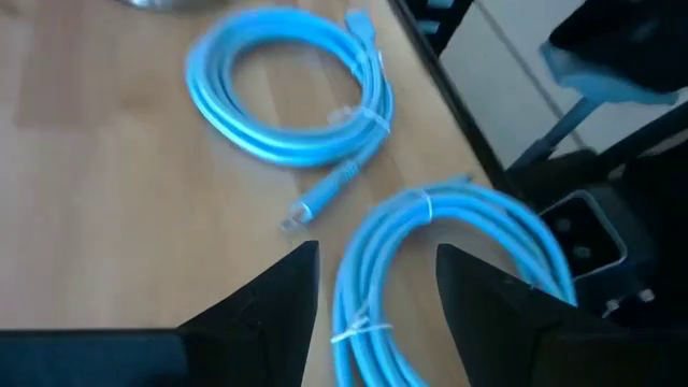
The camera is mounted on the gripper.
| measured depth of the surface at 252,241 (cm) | 18 |
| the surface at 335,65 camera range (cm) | 28 |
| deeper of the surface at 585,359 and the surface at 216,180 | surface at 216,180 |
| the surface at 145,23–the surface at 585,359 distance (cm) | 30 |
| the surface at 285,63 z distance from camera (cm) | 26 |
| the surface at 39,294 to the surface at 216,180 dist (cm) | 9 |
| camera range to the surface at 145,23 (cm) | 24 |
